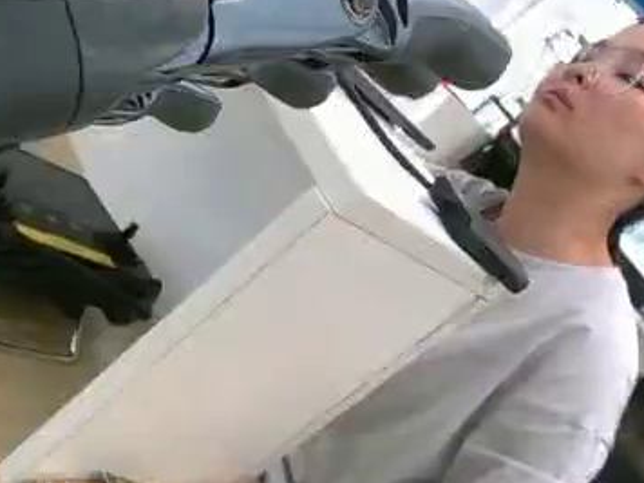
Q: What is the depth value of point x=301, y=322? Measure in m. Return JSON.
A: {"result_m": 0.379}
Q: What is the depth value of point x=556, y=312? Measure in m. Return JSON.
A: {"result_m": 0.634}
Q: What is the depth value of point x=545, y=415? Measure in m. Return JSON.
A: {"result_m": 0.597}
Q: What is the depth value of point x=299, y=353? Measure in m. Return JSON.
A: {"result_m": 0.403}
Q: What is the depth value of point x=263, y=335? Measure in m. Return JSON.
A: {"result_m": 0.371}
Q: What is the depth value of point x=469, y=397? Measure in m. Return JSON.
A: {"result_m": 0.629}
